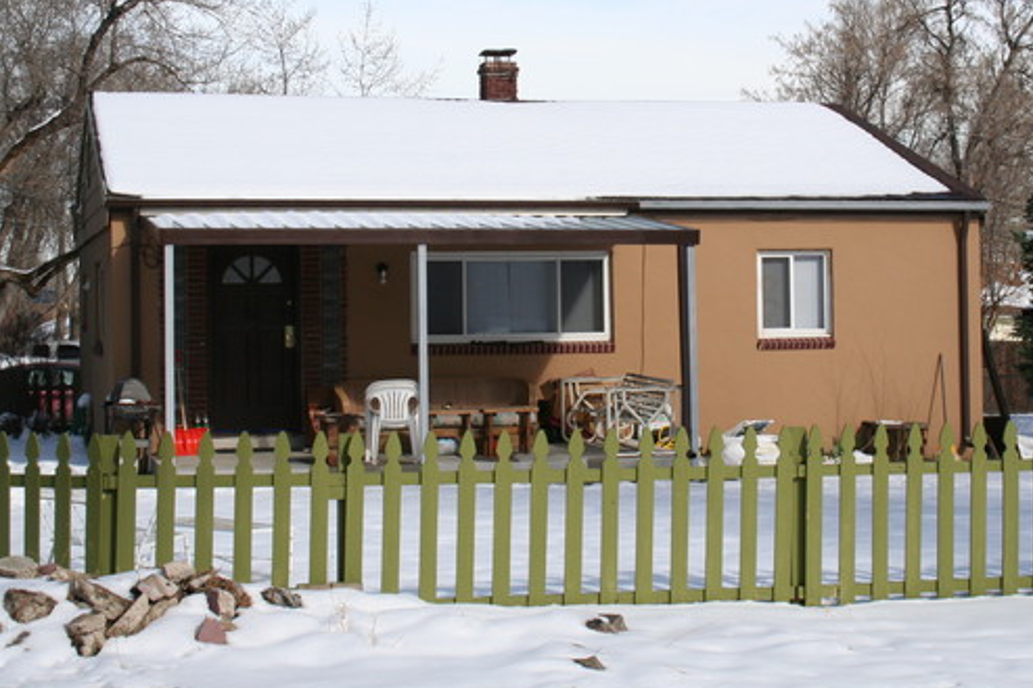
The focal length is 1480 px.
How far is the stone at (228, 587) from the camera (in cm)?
668.8
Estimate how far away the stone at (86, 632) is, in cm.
622.7
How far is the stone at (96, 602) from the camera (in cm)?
644.5
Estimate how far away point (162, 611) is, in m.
6.461
